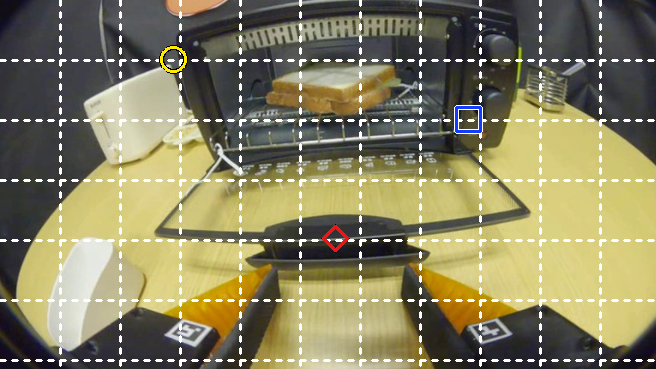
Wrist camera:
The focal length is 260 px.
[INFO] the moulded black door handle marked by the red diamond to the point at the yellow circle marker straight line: 31.5 inches
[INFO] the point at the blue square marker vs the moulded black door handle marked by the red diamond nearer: the moulded black door handle marked by the red diamond
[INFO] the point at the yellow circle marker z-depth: 22.8 inches
